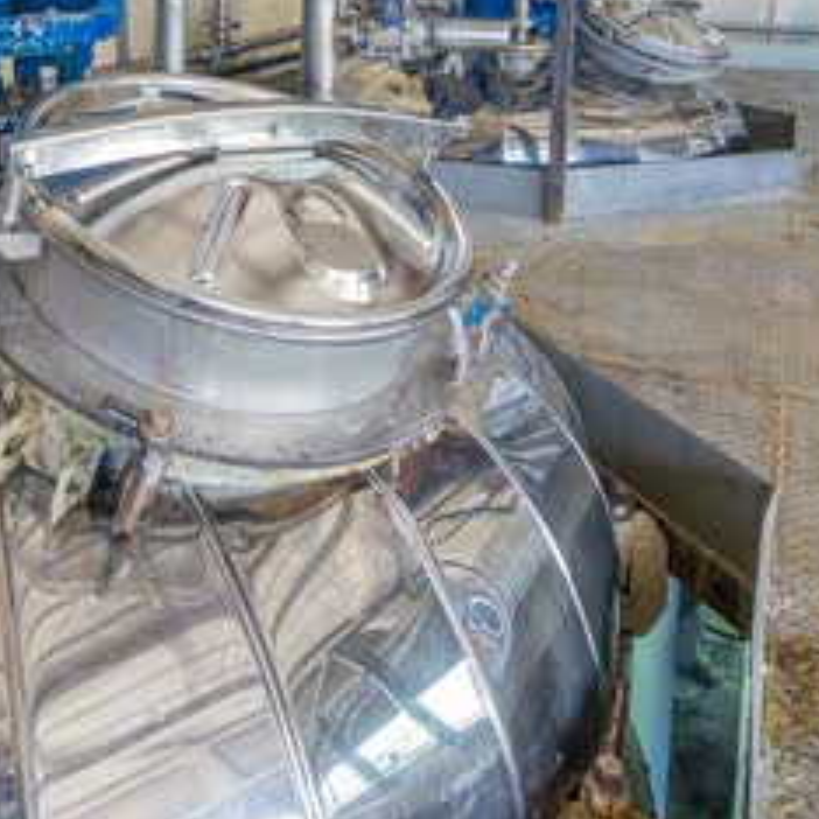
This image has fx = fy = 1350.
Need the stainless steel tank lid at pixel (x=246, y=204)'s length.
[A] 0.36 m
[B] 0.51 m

B

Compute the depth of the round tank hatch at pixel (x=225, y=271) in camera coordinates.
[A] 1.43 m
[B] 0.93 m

A

